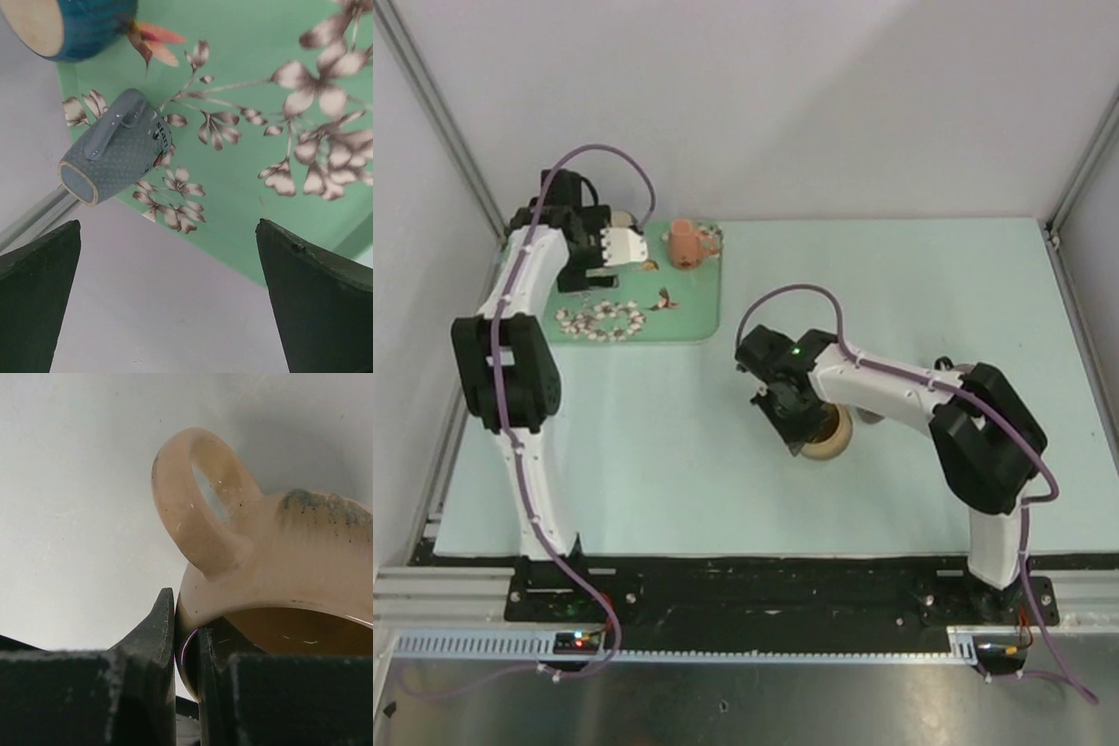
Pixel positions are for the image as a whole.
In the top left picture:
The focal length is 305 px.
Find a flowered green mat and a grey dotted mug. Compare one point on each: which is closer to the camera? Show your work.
Flowered green mat: pixel (271, 116), depth ≈ 21.2 cm
Grey dotted mug: pixel (116, 148), depth ≈ 24.1 cm
Comparison: 21.2 < 24.1
Closer to the camera: flowered green mat
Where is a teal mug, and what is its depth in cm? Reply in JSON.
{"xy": [70, 23], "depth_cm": 17.8}
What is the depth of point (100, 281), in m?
0.376
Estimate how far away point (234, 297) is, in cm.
38.1
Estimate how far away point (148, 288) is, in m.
0.377
